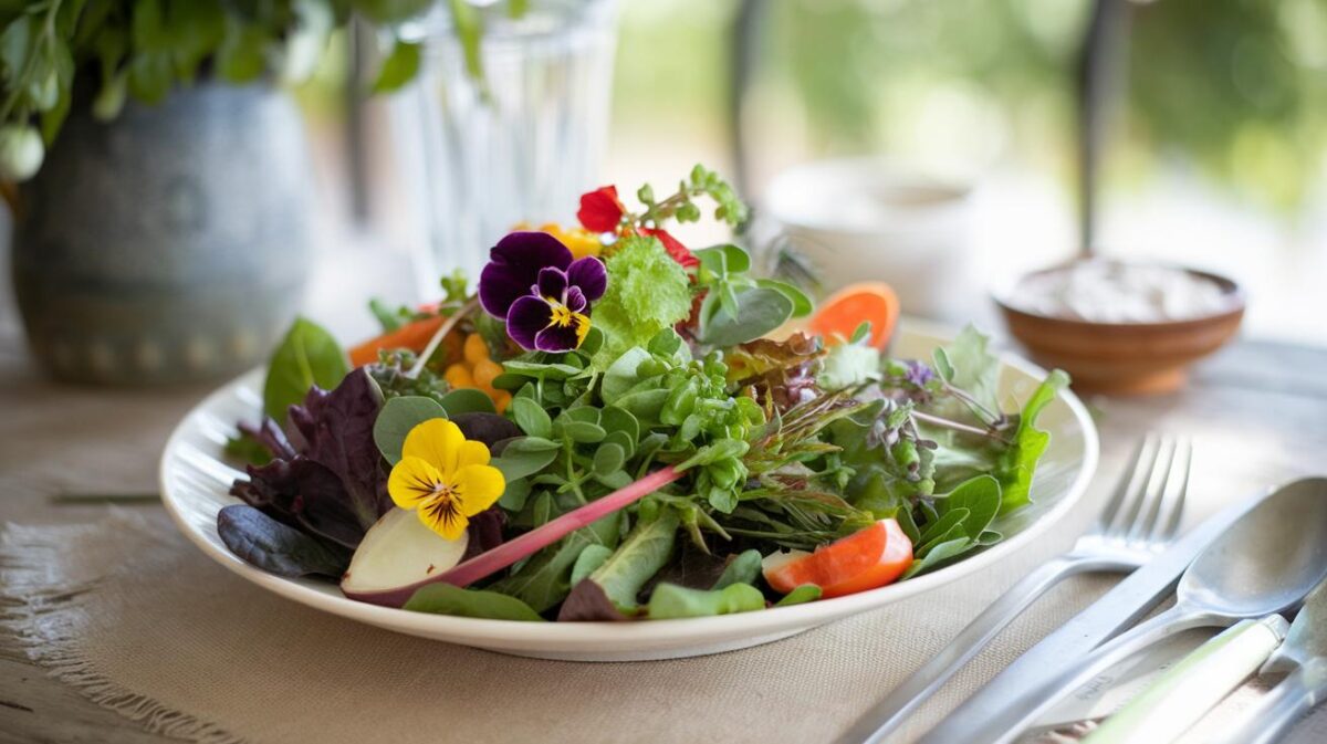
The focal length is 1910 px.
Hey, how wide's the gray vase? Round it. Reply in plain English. That'd be about 0.14 m.
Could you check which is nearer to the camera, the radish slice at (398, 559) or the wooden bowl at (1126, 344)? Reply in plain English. Closer: the radish slice
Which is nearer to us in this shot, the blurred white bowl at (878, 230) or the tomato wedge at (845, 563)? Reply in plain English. The tomato wedge is closer.
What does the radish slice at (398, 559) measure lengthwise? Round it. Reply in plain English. Probably 0.04 m.
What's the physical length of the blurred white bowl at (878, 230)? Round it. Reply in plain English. About 0.09 m, I think.
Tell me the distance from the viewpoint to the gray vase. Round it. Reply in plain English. It's 0.76 m away.
